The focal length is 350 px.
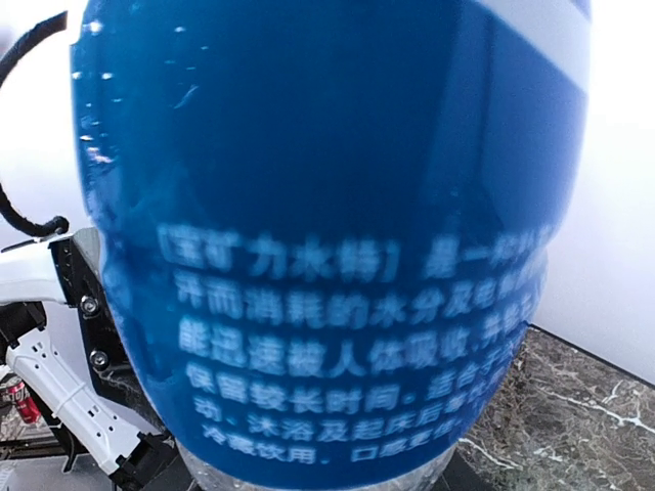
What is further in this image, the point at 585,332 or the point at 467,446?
the point at 585,332

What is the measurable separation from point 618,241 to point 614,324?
154 millimetres

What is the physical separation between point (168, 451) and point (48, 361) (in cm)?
18.2

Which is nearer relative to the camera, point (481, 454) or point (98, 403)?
point (98, 403)

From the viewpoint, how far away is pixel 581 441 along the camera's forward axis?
0.340 meters

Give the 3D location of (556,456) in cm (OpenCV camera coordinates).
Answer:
(32.2, 28.4, 33.8)

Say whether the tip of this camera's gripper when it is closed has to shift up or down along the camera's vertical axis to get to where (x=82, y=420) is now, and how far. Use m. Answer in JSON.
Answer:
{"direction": "down", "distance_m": 0.150}

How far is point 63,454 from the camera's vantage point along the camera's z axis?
1.633ft

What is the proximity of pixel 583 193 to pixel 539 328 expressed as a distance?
321mm

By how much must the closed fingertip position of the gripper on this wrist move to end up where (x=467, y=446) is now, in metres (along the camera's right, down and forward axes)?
(0.214, 0.236, 0.323)

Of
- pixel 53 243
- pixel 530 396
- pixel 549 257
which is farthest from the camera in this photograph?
pixel 549 257

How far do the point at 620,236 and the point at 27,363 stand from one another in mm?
867

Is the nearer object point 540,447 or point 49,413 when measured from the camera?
point 540,447

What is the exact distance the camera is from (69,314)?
496 mm

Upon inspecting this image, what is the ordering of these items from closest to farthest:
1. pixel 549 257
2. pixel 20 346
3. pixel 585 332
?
1. pixel 20 346
2. pixel 585 332
3. pixel 549 257

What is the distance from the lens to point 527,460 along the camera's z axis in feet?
1.157

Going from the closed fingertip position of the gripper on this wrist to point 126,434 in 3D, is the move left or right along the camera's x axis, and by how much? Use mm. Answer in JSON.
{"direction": "left", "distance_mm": 227}

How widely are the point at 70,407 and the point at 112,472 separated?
9.1cm

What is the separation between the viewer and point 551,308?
62.5 cm

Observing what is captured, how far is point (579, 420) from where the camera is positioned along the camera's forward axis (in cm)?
37.5

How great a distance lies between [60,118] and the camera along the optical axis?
42.7 centimetres

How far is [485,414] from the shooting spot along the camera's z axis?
1.532 ft

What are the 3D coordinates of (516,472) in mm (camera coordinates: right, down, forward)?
(260, 296, 342)

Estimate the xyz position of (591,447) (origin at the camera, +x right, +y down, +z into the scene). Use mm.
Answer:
(375, 276, 323)

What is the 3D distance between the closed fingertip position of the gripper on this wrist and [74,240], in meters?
0.223

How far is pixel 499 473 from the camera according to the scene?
0.352 metres

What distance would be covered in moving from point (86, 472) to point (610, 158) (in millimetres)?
1057
